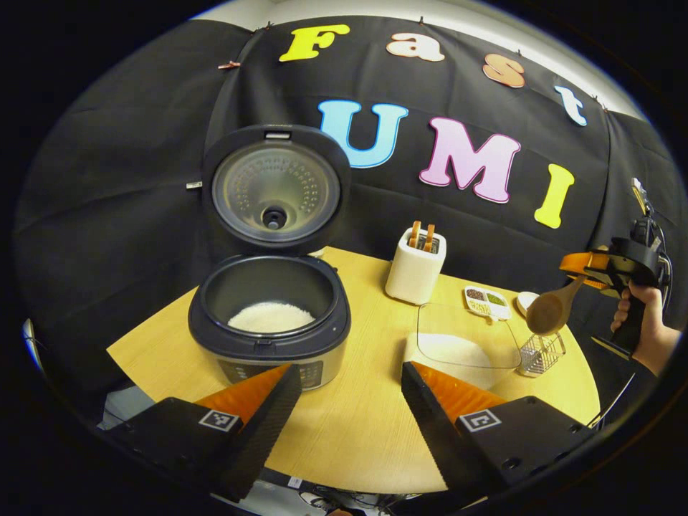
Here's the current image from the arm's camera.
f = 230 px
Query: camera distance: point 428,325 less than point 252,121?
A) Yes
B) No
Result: A
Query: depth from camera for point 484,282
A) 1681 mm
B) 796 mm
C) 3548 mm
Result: B
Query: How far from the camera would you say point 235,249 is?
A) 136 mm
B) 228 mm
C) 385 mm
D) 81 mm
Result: C
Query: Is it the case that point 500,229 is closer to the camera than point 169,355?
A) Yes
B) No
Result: B
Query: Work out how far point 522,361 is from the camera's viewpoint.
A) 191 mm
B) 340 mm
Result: B
